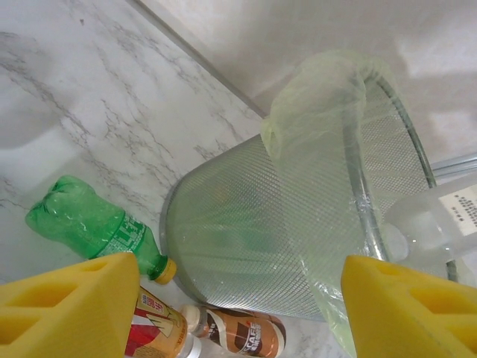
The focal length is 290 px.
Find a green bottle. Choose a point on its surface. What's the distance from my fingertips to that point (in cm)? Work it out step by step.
Where the fingertips would meet: pixel (240, 268), depth ~ 9.5 cm
Green bottle: pixel (71, 216), depth ~ 27.0 cm
Ahead = object depth - fingertip depth = 27.0 - 9.5 = 17.5 cm
Right of the fingertips ~ -15.5 cm
Down from the fingertips ~ 0.7 cm
Total distance = sqrt(ahead**2 + right**2 + down**2) = sqrt(17.5**2 + (-15.5)**2 + 0.7**2) = 23.4 cm
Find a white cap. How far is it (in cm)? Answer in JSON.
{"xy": [191, 312], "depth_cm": 35.6}
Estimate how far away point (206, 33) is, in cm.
52.4
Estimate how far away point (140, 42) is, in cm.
45.0
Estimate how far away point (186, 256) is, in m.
0.35
